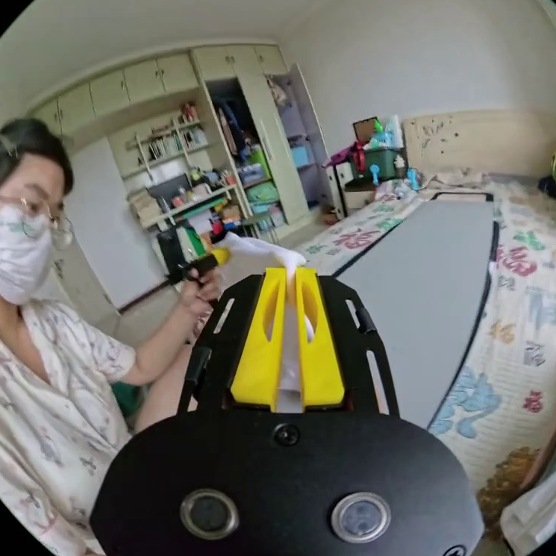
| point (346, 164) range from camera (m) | 2.32 |
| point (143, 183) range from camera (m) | 2.53 |
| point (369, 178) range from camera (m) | 2.19 |
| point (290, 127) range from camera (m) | 2.95 |
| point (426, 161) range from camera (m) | 1.72 |
